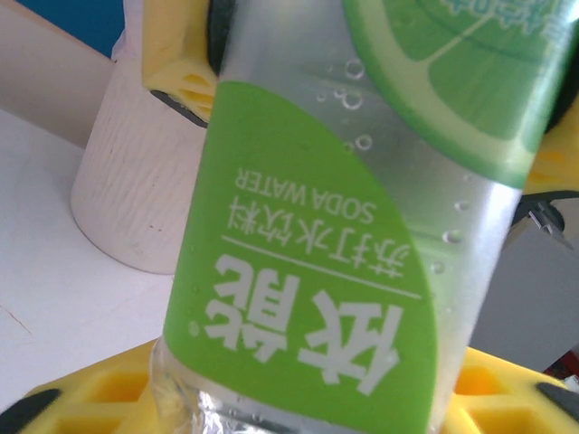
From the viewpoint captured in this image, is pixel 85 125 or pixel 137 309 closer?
pixel 137 309

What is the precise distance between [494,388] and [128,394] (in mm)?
67

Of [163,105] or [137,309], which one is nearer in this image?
[163,105]

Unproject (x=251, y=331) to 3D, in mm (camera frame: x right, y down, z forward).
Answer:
(-6, 18, 55)

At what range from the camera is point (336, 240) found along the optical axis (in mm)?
52

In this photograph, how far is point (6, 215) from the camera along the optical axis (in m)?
0.40

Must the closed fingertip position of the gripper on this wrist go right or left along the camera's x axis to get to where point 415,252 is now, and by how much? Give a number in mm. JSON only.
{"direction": "right", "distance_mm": 17}

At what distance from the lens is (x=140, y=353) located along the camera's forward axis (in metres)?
0.07

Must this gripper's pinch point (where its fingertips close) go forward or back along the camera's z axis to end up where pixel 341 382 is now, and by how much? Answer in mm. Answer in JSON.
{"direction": "back", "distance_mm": 41}

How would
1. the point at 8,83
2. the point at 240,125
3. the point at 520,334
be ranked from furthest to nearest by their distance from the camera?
the point at 520,334, the point at 8,83, the point at 240,125

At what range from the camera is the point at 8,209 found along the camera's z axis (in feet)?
1.35

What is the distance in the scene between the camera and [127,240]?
1.423ft

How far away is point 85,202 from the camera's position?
17.27 inches

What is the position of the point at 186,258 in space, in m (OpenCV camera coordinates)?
(-0.017, 0.007, 0.060)

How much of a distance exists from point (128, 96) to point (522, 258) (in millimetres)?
908

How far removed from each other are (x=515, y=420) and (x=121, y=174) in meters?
0.41

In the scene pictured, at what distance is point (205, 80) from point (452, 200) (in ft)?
0.15

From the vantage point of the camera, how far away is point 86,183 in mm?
431

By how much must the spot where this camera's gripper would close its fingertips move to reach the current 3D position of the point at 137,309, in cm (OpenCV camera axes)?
(-18.4, 7.6, 32.9)

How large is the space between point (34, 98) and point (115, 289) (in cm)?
38.7

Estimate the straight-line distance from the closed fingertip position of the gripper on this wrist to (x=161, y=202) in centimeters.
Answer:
34.6

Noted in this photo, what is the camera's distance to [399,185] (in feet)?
0.17

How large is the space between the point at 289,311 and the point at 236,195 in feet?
0.06

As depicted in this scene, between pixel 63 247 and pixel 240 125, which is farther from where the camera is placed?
pixel 63 247

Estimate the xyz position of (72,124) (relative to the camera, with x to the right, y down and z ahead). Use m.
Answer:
(-0.377, -0.160, 0.611)

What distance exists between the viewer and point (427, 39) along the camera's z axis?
0.158ft

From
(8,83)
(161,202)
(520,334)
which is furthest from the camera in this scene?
(520,334)
